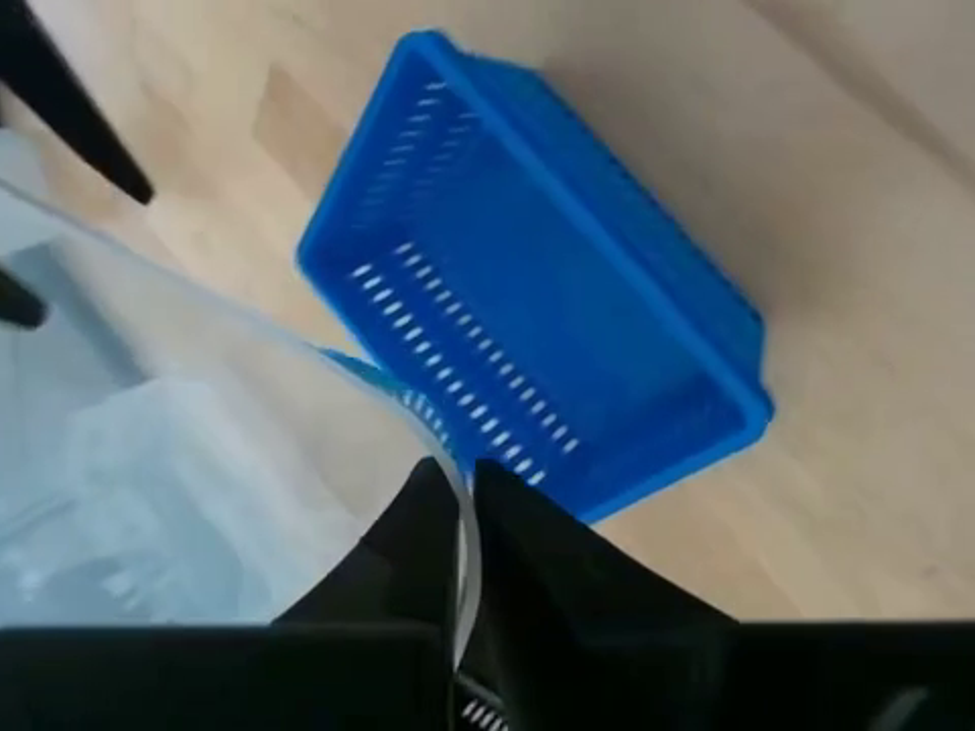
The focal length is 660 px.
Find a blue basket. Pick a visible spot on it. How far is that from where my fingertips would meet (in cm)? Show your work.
Where the fingertips would meet: pixel (477, 487), depth ≈ 11.0 cm
Blue basket: pixel (502, 264), depth ≈ 28.0 cm
Ahead = object depth - fingertip depth = 28.0 - 11.0 = 17.0 cm
Right of the fingertips ≈ 2.7 cm
Down from the fingertips ≈ -6.5 cm
Straight-line distance = sqrt(ahead^2 + right^2 + down^2) = sqrt(17.0^2 + 2.7^2 + (-6.5)^2) = 18.4 cm
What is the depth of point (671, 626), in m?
0.054
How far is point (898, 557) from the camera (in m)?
0.225
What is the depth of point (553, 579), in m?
0.067
